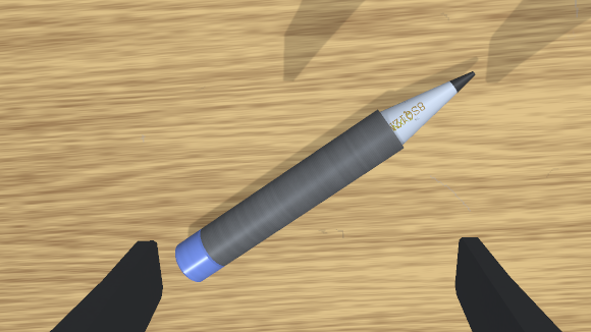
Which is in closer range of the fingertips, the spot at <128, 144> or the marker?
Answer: marker
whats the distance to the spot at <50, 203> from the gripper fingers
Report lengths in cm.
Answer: 14.2
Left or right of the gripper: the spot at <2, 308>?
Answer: left
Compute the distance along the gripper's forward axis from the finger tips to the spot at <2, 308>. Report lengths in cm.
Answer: 7.8
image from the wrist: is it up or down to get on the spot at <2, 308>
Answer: down
